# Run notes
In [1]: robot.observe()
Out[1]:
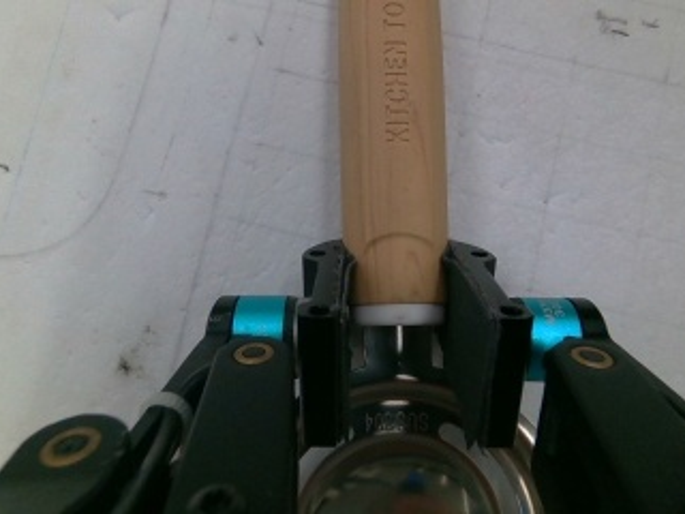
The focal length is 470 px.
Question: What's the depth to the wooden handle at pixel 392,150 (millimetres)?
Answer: 85 millimetres.

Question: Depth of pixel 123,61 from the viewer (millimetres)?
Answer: 118 millimetres.

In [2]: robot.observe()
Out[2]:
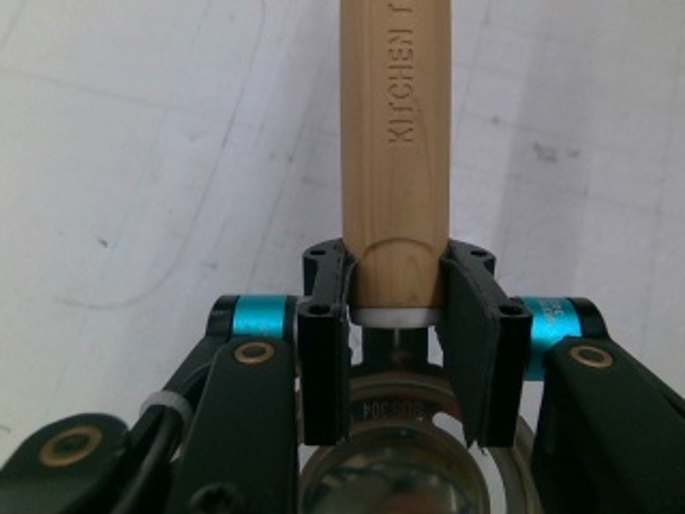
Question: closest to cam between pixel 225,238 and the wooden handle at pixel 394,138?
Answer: The wooden handle at pixel 394,138.

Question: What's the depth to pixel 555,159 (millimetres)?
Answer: 161 millimetres.

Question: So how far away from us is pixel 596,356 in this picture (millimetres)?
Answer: 67 millimetres.

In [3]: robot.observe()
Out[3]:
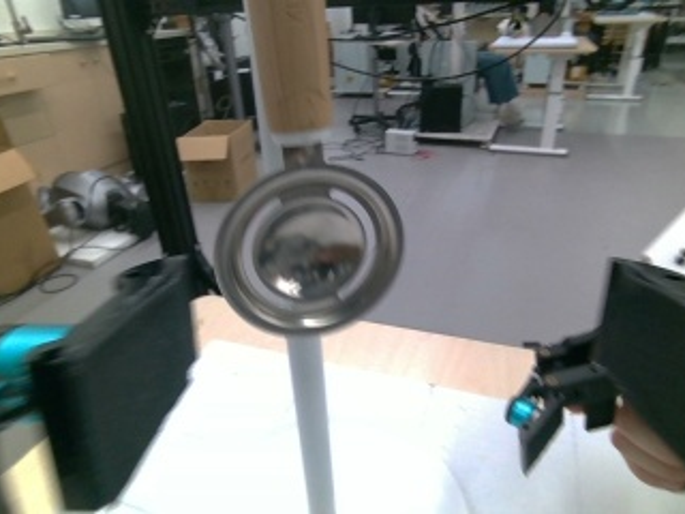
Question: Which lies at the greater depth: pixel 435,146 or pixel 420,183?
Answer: Pixel 435,146.

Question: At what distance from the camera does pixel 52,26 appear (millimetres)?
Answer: 2697 millimetres.

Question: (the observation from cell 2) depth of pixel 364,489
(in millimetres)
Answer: 84 millimetres.

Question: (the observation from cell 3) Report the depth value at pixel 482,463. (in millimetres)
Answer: 379 millimetres.

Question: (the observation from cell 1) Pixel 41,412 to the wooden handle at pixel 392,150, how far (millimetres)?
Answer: 102 millimetres.

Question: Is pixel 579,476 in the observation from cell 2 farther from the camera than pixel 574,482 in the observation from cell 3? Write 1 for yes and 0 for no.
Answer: 0

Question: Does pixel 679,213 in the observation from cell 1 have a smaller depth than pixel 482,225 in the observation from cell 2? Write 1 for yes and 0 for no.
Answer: 1

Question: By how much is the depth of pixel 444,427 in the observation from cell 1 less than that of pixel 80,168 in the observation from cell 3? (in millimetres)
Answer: 2609 millimetres.

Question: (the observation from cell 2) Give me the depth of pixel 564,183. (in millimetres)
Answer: 159 millimetres.

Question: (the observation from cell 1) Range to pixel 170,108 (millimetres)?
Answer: 117 millimetres.

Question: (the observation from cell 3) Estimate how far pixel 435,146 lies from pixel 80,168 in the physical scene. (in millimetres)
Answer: 2311 millimetres.

